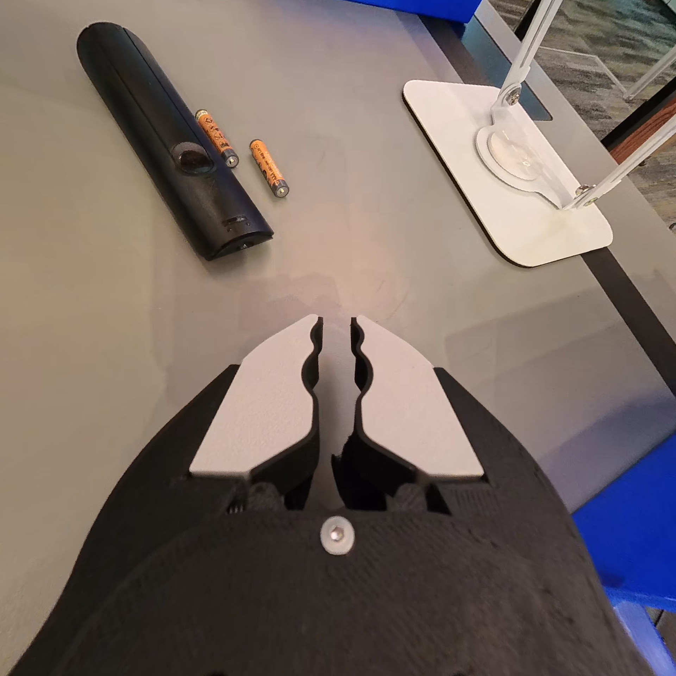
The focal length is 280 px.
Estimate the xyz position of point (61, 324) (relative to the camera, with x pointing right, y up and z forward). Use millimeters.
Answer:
(-130, 7, 133)

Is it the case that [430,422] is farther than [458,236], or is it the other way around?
[458,236]

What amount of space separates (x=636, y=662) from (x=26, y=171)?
0.277 metres

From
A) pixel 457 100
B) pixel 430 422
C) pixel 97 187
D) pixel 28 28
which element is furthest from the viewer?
pixel 457 100

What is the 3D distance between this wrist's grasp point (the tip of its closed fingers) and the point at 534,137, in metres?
0.351

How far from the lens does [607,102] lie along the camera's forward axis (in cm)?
250.7

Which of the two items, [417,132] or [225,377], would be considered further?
[417,132]

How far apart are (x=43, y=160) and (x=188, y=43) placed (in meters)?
0.157

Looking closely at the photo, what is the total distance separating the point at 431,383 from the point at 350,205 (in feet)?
0.548

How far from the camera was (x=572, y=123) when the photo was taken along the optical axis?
1.202ft

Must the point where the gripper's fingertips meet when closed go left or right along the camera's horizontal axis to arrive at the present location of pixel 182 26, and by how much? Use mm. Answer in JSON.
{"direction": "left", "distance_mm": 126}

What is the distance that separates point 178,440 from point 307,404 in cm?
3.3

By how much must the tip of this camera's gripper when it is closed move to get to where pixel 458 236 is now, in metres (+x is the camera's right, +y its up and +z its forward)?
(0.098, 0.074, 0.086)

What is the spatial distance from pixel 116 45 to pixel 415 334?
25.6 centimetres

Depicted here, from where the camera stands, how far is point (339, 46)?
0.925 ft

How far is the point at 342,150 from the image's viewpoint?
22.9cm

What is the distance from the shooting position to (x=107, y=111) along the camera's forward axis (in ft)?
0.595

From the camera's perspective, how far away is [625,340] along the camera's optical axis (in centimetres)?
24.0

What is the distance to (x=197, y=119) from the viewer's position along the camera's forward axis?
0.627ft

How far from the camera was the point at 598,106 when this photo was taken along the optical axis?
2418 millimetres

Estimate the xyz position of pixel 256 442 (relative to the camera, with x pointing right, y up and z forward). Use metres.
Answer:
(-0.020, -0.026, 0.069)

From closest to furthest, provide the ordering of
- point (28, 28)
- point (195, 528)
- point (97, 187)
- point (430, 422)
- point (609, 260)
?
point (195, 528) < point (430, 422) < point (97, 187) < point (28, 28) < point (609, 260)

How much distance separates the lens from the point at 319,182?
8.26 inches

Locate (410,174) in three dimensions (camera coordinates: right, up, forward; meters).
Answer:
(0.062, 0.139, 0.241)

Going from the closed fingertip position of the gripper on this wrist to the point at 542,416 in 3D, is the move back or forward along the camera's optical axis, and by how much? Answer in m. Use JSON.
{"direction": "forward", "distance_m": 0.045}

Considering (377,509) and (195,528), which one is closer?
(195,528)

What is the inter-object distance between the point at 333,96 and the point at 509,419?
0.976 ft
